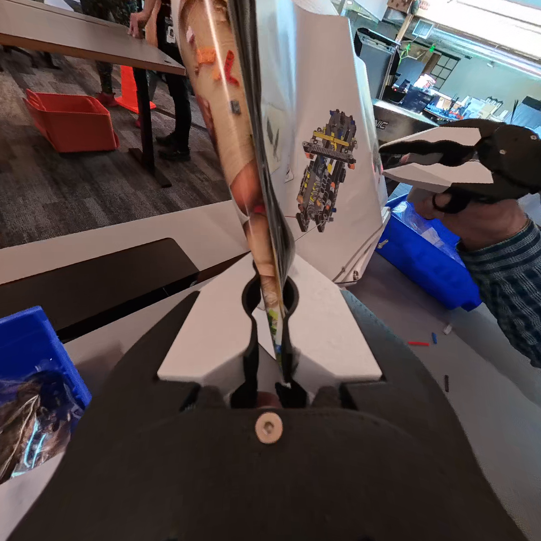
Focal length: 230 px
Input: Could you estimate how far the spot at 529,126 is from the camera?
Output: 437.2 centimetres
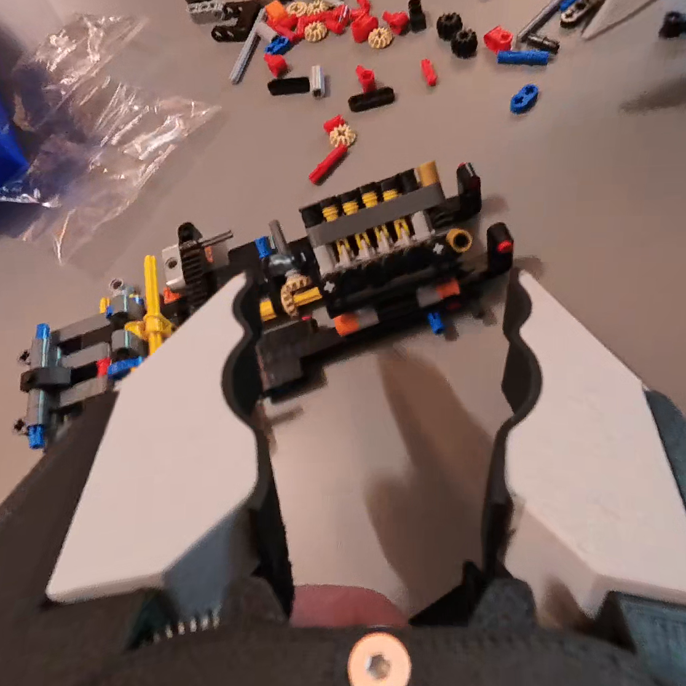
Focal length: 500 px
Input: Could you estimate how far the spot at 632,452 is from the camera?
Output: 7.4 centimetres
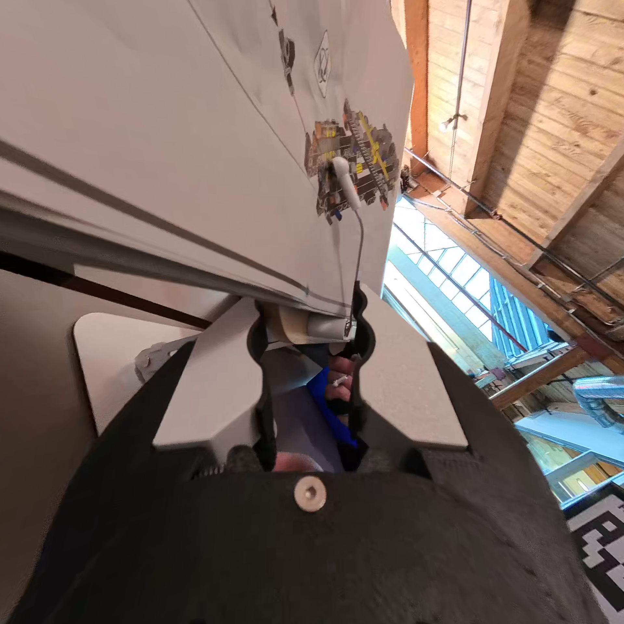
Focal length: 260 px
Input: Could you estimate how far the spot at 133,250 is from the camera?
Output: 5.0 centimetres
